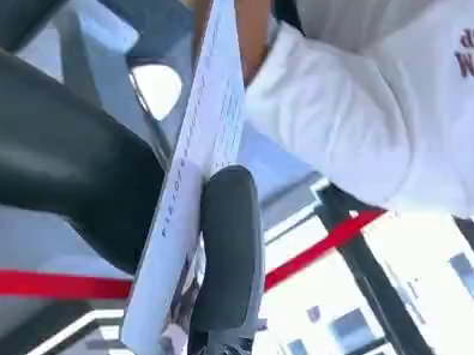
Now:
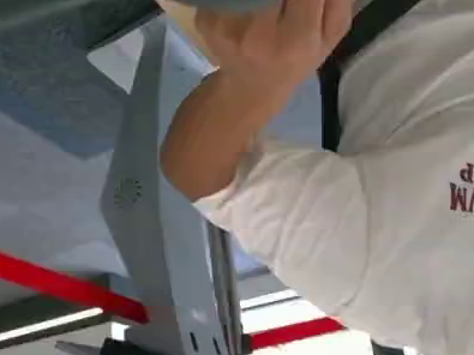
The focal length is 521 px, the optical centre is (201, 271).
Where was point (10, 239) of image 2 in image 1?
out of view
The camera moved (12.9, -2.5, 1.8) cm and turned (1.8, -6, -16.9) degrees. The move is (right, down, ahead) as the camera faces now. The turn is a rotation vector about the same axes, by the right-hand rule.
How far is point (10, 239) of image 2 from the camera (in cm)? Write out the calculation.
Match in image 1: out of view, so can't triangulate
Depth ≈ 312.6 cm
